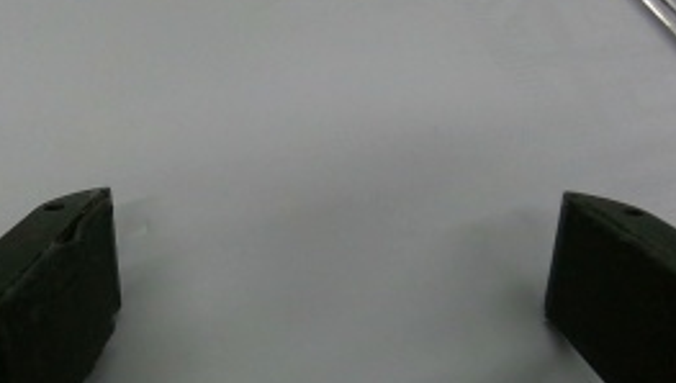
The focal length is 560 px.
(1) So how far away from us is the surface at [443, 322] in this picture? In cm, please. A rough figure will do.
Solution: About 11 centimetres.
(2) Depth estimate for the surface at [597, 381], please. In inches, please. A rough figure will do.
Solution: About 4 inches.
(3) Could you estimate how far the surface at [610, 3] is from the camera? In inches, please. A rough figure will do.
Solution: About 6 inches.
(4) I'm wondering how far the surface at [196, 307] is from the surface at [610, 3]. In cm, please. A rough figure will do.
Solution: About 13 centimetres.
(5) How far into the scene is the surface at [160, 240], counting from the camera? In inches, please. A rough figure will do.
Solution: About 4 inches.
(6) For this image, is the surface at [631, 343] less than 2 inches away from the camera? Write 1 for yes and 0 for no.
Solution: 0
